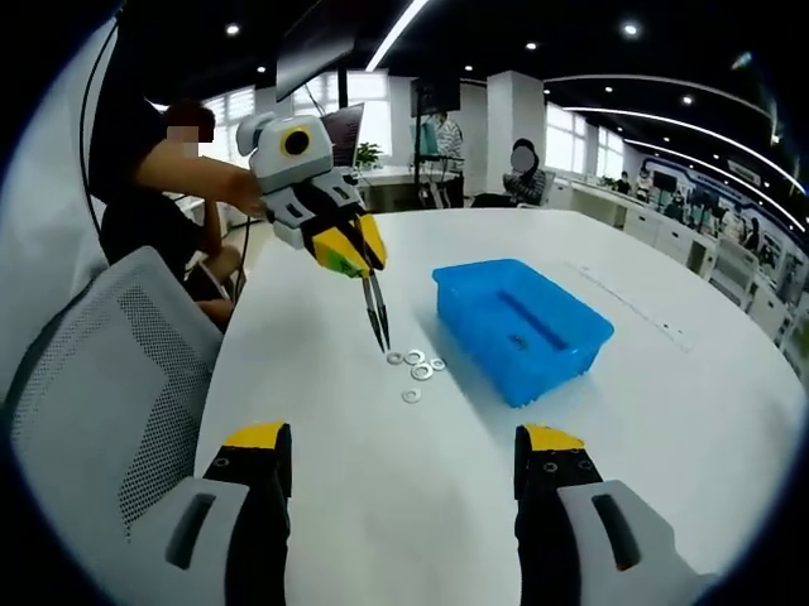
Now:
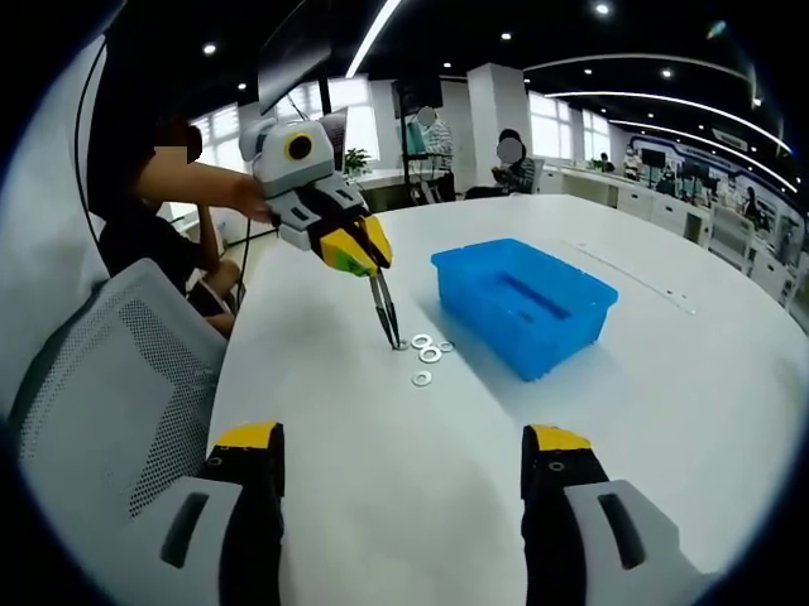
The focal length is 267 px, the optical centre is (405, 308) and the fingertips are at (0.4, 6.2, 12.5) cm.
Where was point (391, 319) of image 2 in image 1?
[382, 322]
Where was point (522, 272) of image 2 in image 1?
[522, 293]
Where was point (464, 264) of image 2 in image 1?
[465, 282]
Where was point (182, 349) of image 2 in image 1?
[178, 340]
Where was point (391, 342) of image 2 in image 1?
[384, 355]
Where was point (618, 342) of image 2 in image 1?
[610, 374]
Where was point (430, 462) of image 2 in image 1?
[414, 478]
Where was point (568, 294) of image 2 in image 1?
[564, 323]
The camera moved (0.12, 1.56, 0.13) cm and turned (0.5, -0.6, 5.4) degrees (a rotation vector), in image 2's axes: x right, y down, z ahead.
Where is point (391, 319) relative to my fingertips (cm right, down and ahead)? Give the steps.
Match in image 1: (382, 322)
Lens distortion: small
Corrected for the turn = (382, 322) rotated by (-0.5, 0.6, -5.4) degrees = (386, 326)
Shift in y = 326 − 319 = 7 px, too small to triangulate
Depth ≈ 22.7 cm
Right of the camera = (x − centre x) × depth ÷ focal length = (391 − 405) × 22.7 ÷ 267 = -1.2 cm
Down from the camera = (y − centre y) × depth ÷ focal length = (319 − 308) × 22.7 ÷ 267 = 0.9 cm
Offset = (right, down, depth) − fingertips = (-1.2, 0.9, 22.7) − (0.4, 6.2, 12.5) = (-1.6, -5.3, 10.2) cm
Between the fingers? no
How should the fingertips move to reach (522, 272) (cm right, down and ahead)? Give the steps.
Match in image 1: (522, 293)
Lens distortion: too large to triangulate
Depth ≈ 30.7 cm
Right of the camera ≈ 14.5 cm
Down from the camera ≈ -4.5 cm
Offset = (right, down, depth) − fingertips = (14.5, -4.5, 30.7) − (0.4, 6.2, 12.5) = (14.1, -10.7, 18.2) cm
Between the fingers? no
